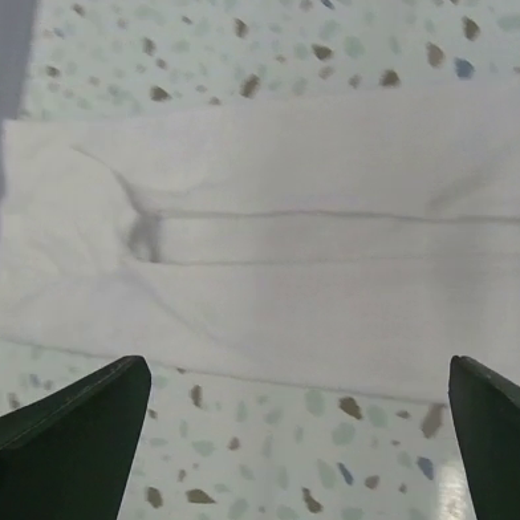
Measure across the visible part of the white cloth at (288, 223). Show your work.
True span ≈ 22.8 cm
Endpoints: (279, 380), (296, 101)
Apparent span = sqrt((296 - 279)^2 + (380 - 101)^2) = 280 px
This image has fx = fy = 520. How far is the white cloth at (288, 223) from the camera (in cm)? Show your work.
Depth = focal length * true span / apparent span = 520 * 22.8 / 280 = 42.3 cm
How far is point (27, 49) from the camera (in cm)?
59.0
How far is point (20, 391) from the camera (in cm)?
50.3
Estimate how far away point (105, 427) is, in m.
0.118
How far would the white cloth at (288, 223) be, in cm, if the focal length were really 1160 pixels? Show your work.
Depth = focal length * true span / apparent span = 1160 * 22.8 / 280 = 94.5 cm
